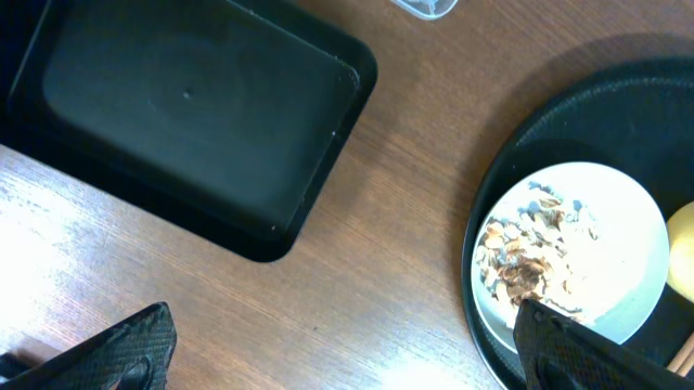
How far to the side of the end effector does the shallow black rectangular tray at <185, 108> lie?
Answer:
left by 139mm
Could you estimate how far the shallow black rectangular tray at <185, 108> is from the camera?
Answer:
300mm
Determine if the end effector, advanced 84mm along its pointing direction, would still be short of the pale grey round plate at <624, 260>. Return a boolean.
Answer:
true
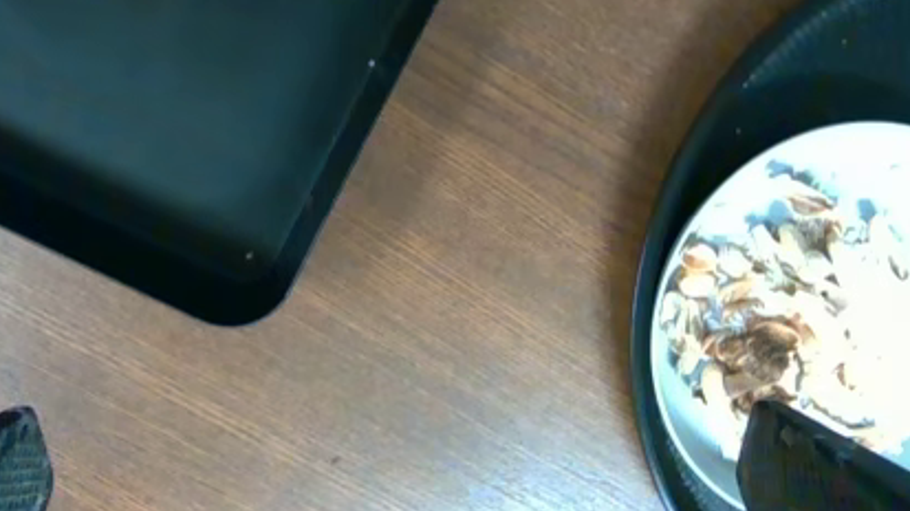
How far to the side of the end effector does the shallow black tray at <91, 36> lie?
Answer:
left by 131mm
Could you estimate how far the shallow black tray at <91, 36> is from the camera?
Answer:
302mm
